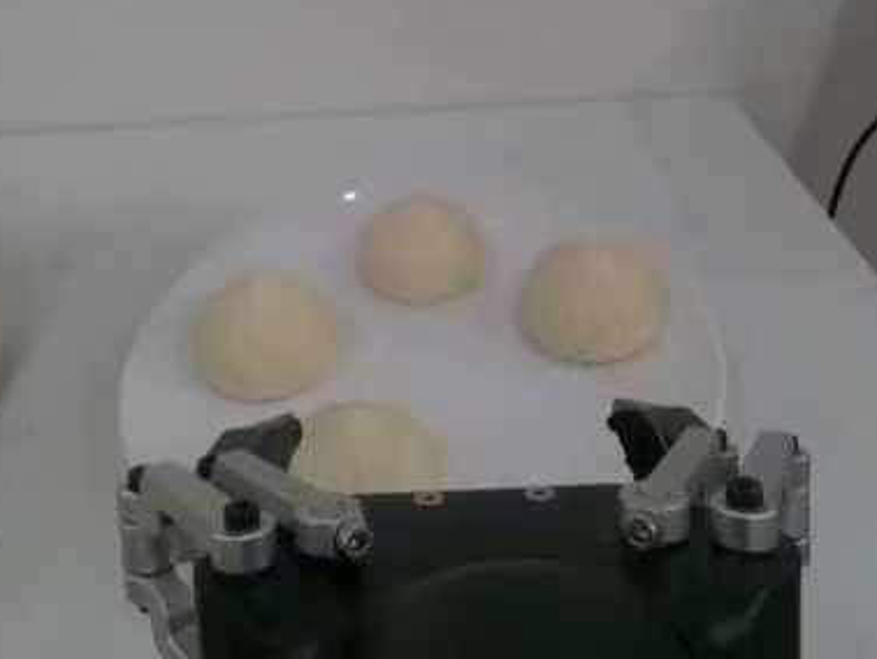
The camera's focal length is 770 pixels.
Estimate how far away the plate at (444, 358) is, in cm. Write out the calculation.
True size ≈ 31.9 cm
Edges: (140, 331), (718, 331)
Size in the image = 718 − 140 = 578 px
Depth = focal length × true size / size in the image = 770 × 31.9 / 578 = 42.5 cm
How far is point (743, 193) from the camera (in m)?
0.557
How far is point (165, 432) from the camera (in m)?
0.368
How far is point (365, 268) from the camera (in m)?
0.488
